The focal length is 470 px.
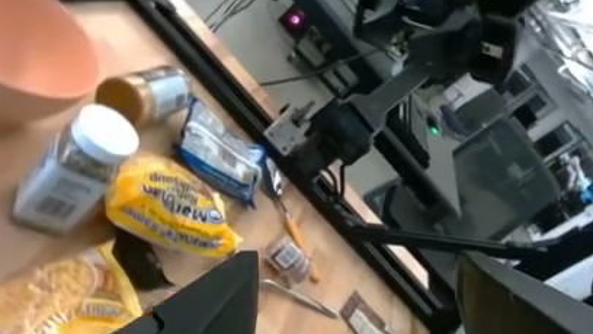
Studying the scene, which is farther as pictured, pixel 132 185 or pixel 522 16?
pixel 522 16

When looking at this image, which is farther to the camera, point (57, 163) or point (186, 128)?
point (186, 128)

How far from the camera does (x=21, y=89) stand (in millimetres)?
350

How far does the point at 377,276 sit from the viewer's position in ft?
2.550

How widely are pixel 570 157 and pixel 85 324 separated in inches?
190.29

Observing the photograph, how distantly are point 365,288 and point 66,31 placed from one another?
0.525 meters

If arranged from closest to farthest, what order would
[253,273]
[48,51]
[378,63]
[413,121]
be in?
[253,273], [48,51], [378,63], [413,121]

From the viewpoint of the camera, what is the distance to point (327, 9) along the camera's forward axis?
1.158 metres

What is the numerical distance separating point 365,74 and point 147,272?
35.47 inches

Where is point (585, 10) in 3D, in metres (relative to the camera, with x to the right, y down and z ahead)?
(2.661, -1.440, 4.243)

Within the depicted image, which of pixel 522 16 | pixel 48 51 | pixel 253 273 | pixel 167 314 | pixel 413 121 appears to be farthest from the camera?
pixel 413 121

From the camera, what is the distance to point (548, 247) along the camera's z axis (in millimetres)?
699

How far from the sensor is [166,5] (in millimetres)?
766

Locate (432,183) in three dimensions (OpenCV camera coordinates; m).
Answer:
(0.355, 0.044, 1.213)

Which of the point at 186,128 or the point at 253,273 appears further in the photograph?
the point at 186,128

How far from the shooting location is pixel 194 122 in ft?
1.909

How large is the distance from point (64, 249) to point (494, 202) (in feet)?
6.999

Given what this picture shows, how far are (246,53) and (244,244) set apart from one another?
118.07 inches

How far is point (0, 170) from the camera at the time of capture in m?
0.384

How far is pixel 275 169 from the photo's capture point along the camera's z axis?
2.332ft

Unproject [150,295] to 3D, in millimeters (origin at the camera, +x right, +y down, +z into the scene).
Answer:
(-126, 112, 409)

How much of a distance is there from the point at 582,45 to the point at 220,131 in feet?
15.513

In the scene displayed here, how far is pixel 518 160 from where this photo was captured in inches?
85.01
